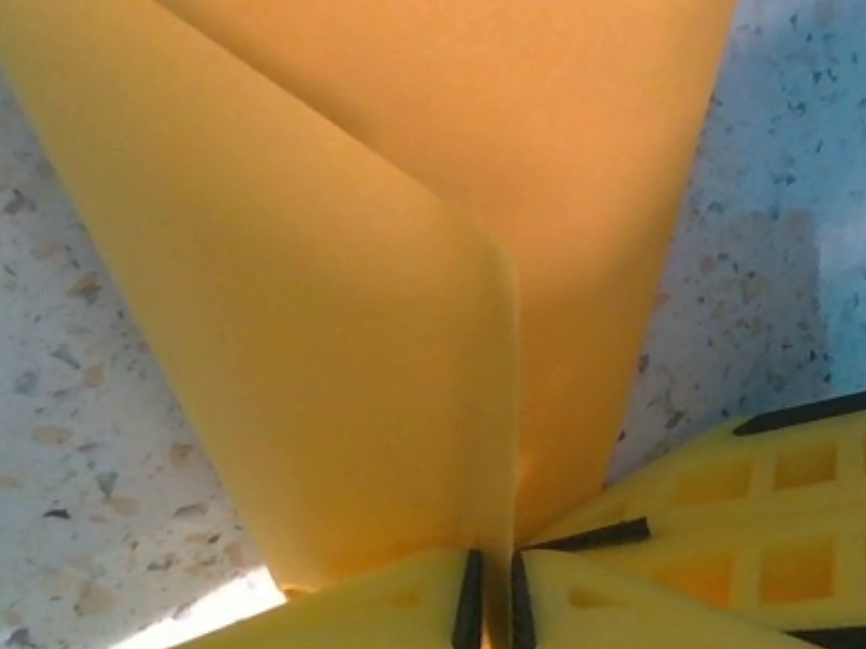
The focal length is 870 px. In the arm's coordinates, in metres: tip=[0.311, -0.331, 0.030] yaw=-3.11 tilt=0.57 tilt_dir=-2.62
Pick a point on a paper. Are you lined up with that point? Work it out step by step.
Paper: pixel (357, 21)
Spot straight below the gripper: (494, 590)
Offset right in the image ≈ -0.007 m
Offset up in the image ≈ 0.059 m
Image right, in the arm's axes = (cos(yaw), sin(yaw)) = (cos(-3.11), sin(-3.11)) = (-1.000, -0.032)
Image up, in the arm's axes = (-sin(yaw), cos(yaw)) = (0.032, -1.000)
Move = offset right × image right + offset up × image up = -0.007 × (-1.000, -0.032) + 0.059 × (0.032, -1.000) = (0.009, -0.059) m
Target = tip + move = (0.311, -0.331) + (0.009, -0.059) = (0.320, -0.390) m
Length of the move = √(0.009² + (-0.059)²) = 0.060 m
Lined up (within 0.02 m)? 0.060 ≥ 0.02, so no
